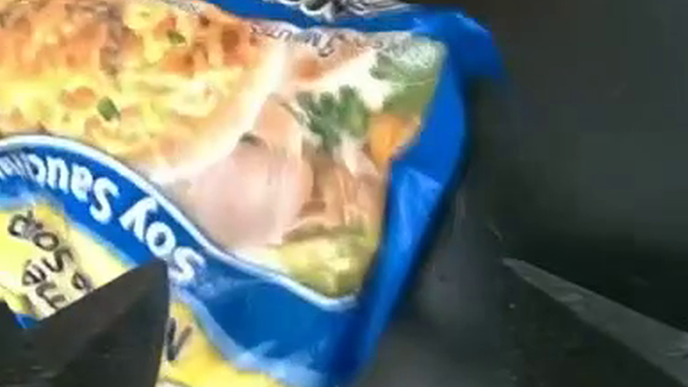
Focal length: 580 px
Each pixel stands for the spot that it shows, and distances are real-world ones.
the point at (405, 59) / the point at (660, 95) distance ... 6.2cm
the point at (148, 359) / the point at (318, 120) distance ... 5.2cm
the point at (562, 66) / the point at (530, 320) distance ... 6.8cm
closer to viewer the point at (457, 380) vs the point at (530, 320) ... The point at (530, 320)
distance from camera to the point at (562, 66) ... 13.7cm
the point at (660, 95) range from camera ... 13.3cm
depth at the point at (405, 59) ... 11.0cm
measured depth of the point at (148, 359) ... 9.1cm
